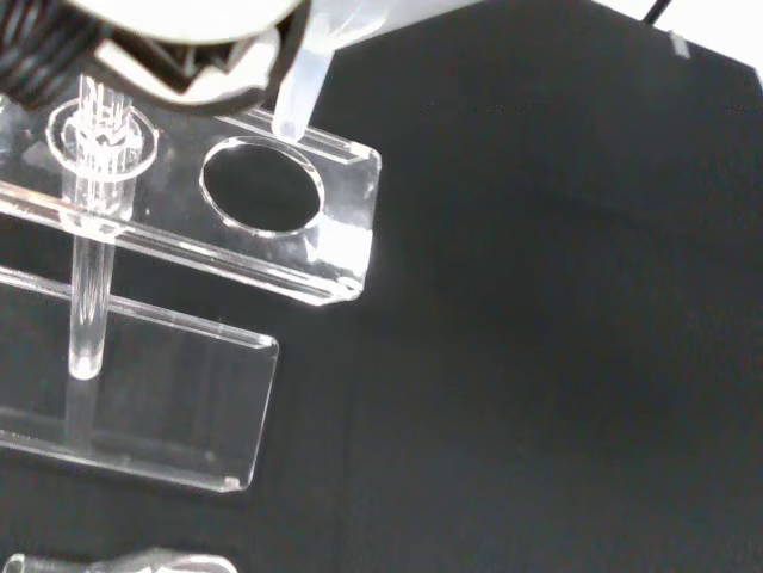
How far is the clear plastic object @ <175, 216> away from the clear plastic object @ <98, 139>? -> 1.4 inches
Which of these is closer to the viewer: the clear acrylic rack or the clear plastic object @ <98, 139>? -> the clear plastic object
